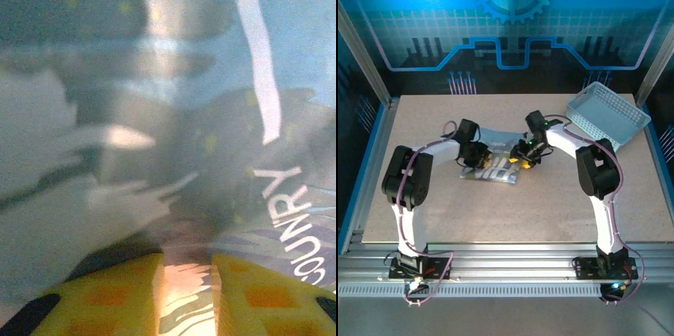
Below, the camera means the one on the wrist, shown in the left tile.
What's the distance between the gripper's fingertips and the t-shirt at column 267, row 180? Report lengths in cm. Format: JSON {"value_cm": 4.0}
